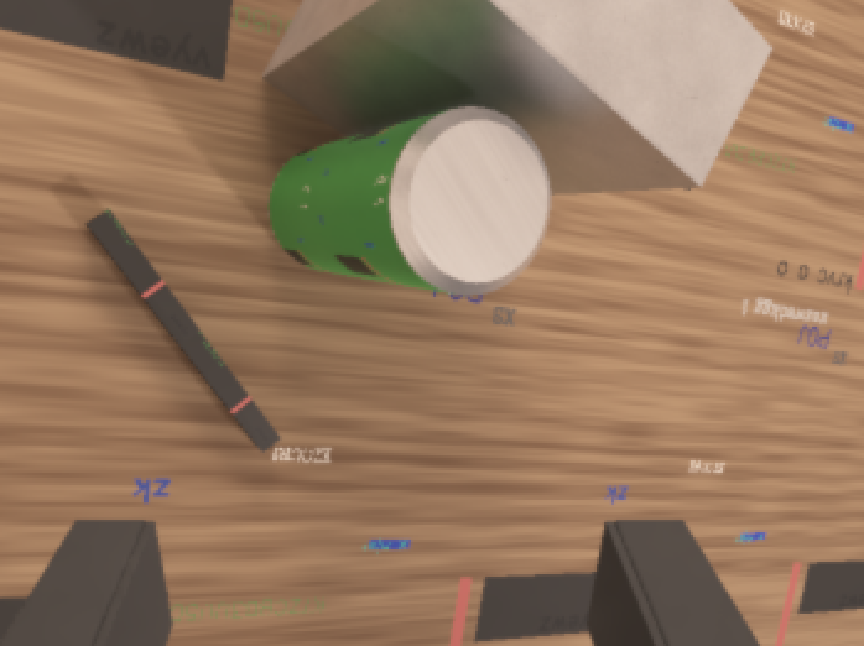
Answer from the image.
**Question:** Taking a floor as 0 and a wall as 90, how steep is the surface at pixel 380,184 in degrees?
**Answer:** roughly 89°

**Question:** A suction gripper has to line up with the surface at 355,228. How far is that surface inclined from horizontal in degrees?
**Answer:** roughly 90°

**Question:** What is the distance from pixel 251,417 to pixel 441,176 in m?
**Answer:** roughly 0.152 m

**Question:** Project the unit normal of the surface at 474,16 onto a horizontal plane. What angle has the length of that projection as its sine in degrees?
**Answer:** roughly 90°

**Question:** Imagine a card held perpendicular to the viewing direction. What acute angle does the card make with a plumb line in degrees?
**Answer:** roughly 62°

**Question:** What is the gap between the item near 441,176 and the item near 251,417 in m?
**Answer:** roughly 0.050 m

